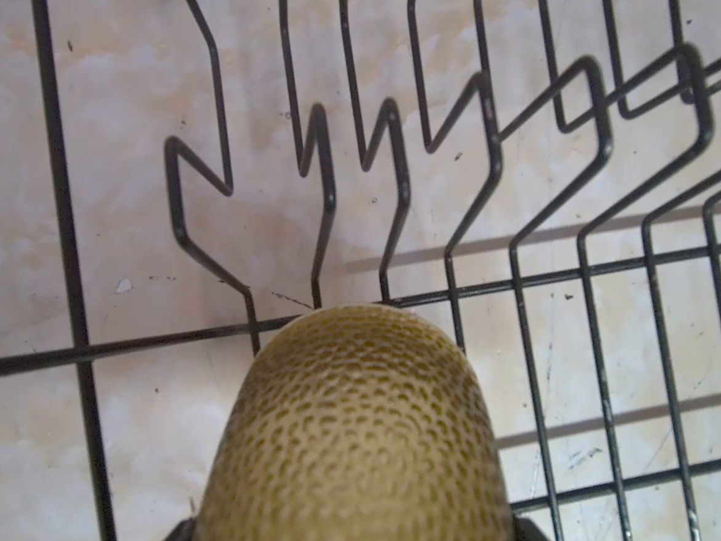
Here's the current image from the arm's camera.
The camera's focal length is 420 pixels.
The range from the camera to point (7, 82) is 19 cm.
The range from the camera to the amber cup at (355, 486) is 6 cm.
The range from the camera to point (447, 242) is 18 cm.
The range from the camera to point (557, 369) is 18 cm.
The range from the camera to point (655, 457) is 18 cm.
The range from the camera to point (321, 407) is 8 cm.
